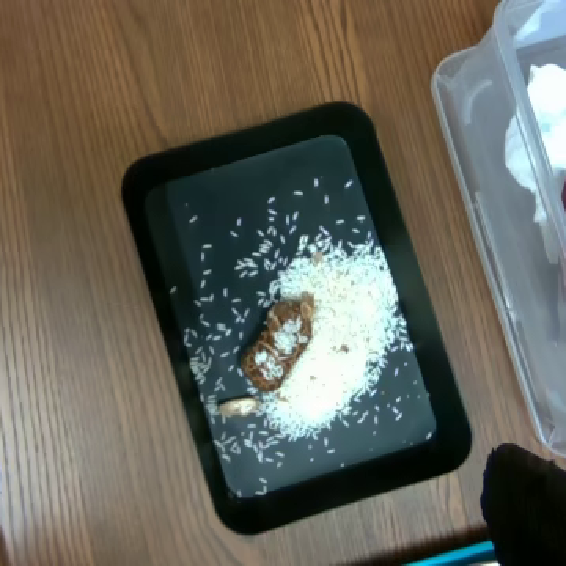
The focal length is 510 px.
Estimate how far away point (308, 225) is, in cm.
39.6
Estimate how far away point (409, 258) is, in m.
0.386
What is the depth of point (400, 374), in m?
0.391
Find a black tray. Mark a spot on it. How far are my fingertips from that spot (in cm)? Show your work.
Where the fingertips would meet: at (237, 465), depth: about 9.5 cm
Black tray: at (305, 158), depth: about 39.9 cm
Ahead = object depth - fingertip depth = 39.9 - 9.5 = 30.4 cm
Right of the fingertips: about 5.0 cm
Down from the fingertips: about -13.3 cm
Total distance = sqrt(ahead^2 + right^2 + down^2) = sqrt(30.4^2 + 5.0^2 + (-13.3)^2) = 33.6 cm
